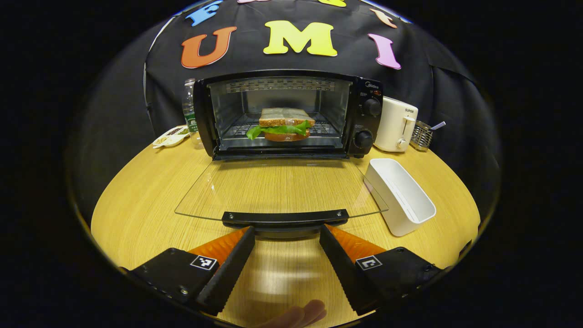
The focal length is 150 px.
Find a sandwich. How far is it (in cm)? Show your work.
Position in the image: (286, 123)
Endpoints: (258, 124), (314, 124)
Size in the image = 314 - 258 = 56 px
Actual size ≈ 9.4 cm
Depth = focal length × actual size / size in the image = 150 × 9.4 / 56 = 25.2 cm
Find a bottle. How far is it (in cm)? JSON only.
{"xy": [187, 96], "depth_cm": 24.5}
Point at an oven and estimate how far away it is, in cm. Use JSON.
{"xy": [339, 98], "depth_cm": 24.1}
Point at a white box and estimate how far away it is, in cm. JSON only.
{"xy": [399, 192], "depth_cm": 19.5}
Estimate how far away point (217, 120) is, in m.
0.241
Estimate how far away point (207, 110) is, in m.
0.205
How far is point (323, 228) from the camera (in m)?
0.131
